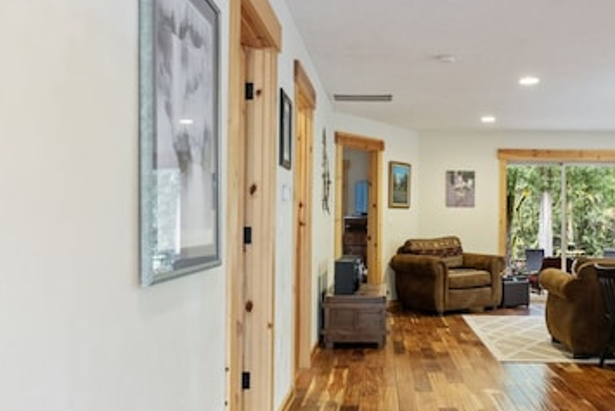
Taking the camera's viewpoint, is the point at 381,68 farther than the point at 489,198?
No

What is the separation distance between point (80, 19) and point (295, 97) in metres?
2.84

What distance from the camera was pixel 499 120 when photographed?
7.46 metres

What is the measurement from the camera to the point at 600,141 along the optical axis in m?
8.45

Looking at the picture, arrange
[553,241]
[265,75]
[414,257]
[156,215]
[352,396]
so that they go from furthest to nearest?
1. [553,241]
2. [414,257]
3. [352,396]
4. [265,75]
5. [156,215]

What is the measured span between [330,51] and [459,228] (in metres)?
4.79

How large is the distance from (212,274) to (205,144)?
17.6 inches

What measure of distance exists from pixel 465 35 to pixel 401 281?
425 centimetres

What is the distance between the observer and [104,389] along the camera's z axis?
1.32 meters

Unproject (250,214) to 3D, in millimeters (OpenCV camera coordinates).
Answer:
(-275, 44, 3150)

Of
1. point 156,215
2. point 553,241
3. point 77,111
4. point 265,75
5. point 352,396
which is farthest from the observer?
point 553,241

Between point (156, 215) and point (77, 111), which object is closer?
point (77, 111)

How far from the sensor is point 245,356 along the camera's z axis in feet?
10.3

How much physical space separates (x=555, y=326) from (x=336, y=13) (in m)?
3.42

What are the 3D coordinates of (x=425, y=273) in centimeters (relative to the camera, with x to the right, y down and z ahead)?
(142, 81, 723)

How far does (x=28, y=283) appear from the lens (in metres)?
1.06

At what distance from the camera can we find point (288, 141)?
146 inches

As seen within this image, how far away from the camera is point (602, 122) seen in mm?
7433

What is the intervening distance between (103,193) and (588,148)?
27.9 feet

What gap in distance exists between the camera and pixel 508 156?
28.2 ft

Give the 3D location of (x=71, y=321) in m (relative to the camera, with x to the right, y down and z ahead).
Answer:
(-0.42, 0.21, 1.19)

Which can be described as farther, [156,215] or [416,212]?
[416,212]

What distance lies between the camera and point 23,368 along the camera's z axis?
3.43 ft
